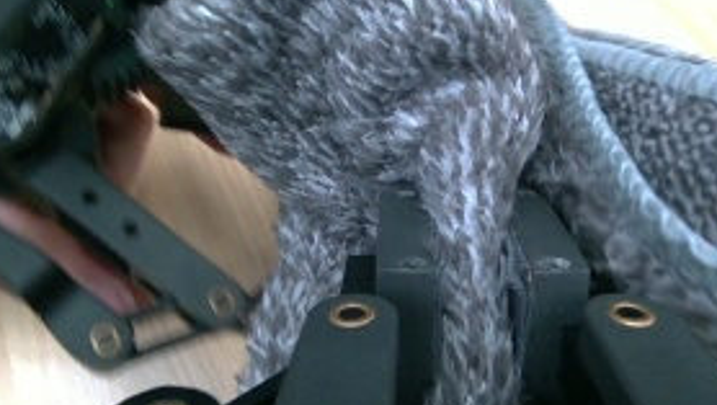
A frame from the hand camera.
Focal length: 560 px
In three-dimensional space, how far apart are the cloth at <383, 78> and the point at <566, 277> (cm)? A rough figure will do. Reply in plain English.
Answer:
I get 4 cm.
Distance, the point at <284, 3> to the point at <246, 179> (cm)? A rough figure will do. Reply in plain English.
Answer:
Just about 15 cm.
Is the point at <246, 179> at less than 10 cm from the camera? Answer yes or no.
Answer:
no
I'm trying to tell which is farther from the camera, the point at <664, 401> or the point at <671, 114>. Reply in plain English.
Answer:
The point at <671, 114>, by depth.
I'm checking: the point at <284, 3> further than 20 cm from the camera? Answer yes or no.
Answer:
no
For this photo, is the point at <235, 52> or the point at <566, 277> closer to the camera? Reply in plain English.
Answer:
It's the point at <566, 277>.
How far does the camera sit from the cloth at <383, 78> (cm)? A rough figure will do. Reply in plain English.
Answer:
I'd estimate 9 cm.
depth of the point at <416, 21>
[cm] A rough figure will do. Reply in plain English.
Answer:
The point at <416, 21> sits about 9 cm away.
